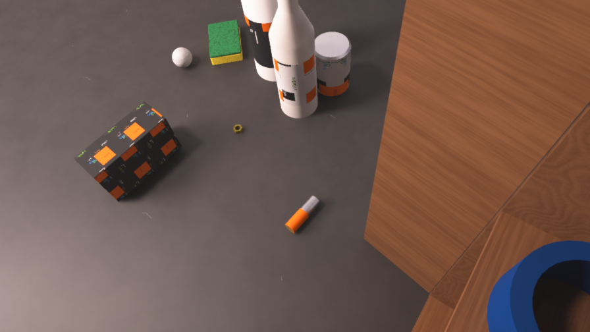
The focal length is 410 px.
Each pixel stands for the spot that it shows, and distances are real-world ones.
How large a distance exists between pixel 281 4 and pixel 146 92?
41.4 centimetres

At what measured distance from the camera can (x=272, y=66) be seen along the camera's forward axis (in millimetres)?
845

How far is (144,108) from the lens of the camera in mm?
753

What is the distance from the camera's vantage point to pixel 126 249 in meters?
0.716

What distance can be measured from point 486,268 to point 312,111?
1.775 feet

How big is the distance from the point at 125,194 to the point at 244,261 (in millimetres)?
266

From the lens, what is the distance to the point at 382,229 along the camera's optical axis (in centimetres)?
60.1

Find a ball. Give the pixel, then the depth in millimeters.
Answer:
(182, 57), 891 millimeters

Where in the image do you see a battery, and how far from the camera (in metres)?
(303, 214), 0.701 metres

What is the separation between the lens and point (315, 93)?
0.794 meters

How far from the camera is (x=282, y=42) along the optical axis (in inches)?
26.19

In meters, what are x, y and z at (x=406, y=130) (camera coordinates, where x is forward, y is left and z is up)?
(0.391, -0.106, 0.033)

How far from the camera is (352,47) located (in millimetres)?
915

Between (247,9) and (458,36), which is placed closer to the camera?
(458,36)

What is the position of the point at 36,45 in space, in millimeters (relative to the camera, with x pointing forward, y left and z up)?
(1002, 626, 291)

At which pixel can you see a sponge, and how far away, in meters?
[224,42], 0.916 meters

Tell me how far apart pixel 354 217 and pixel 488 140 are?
16.14 inches

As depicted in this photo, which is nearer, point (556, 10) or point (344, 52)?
point (556, 10)

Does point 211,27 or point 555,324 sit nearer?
point 555,324

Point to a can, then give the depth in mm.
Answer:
(332, 63), 764 mm

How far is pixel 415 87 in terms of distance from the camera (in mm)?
340
